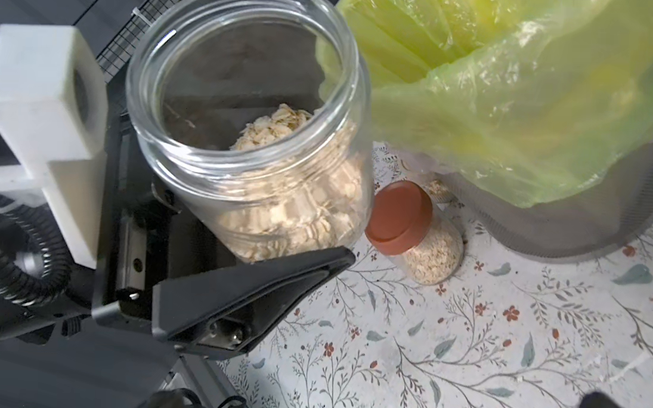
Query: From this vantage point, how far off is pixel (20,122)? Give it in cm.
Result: 12.3 cm
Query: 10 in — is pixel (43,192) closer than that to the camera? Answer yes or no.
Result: Yes
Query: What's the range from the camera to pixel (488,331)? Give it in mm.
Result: 422 mm
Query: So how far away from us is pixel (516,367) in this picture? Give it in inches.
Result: 15.1 in
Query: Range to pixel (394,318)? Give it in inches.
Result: 20.3 in
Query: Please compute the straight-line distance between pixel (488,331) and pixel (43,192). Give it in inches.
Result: 15.9 in
